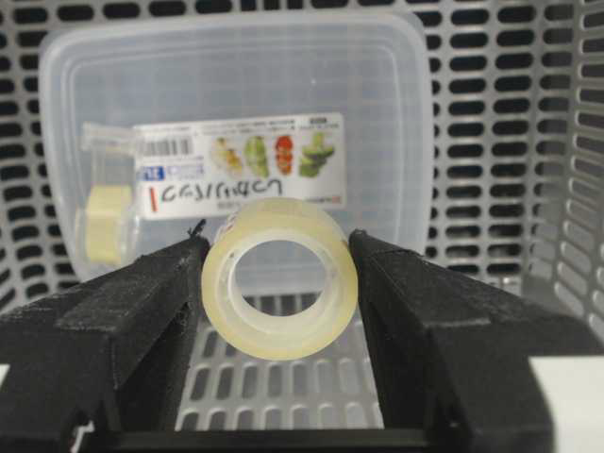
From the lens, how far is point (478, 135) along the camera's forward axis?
0.402 m

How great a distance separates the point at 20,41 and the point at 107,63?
112mm

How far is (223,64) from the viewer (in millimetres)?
316

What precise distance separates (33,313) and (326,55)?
0.794 ft

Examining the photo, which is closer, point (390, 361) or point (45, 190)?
point (390, 361)

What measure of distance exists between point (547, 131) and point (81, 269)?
12.20 inches

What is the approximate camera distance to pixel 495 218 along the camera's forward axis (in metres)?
0.417

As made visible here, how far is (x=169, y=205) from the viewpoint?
0.336 metres

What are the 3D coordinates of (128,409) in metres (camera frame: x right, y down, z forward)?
(-0.033, 0.038, 0.121)

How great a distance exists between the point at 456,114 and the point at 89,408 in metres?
0.355

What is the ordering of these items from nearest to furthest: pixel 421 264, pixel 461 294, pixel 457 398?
pixel 457 398 < pixel 461 294 < pixel 421 264

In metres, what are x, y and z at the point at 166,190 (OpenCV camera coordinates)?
(-0.069, -0.018, 0.334)

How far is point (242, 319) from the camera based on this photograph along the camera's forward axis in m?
0.156

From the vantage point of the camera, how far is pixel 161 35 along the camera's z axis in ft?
1.024

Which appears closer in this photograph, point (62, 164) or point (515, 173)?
point (62, 164)

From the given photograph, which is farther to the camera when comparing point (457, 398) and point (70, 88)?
point (70, 88)

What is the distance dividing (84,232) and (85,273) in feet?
0.149

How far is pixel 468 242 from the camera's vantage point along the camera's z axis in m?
0.421

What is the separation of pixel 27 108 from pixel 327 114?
209 mm

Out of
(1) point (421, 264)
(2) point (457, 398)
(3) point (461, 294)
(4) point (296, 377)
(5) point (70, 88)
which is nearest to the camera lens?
(2) point (457, 398)

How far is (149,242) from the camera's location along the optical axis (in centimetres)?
34.3

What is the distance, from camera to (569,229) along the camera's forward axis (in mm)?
387

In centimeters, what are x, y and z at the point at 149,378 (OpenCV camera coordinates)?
(-3.1, 3.4, 13.1)
